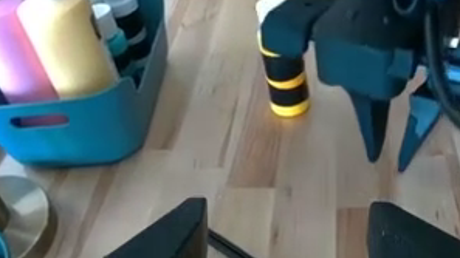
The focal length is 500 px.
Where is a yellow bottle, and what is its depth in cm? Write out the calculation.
Position in the image: (54, 10)
Endpoints: (31, 40), (90, 11)
Apparent size = sqrt((90 - 31)**2 + (40 - 11)**2) = 66 px
Physical size ~ 4.6 cm
Distance from the camera = focal length * physical size / apparent size = 500 * 4.6 / 66 = 34.8 cm
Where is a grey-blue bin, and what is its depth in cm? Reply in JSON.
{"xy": [99, 135], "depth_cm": 39.2}
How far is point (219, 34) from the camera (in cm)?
55.1
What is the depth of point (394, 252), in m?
0.090
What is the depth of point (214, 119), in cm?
44.2
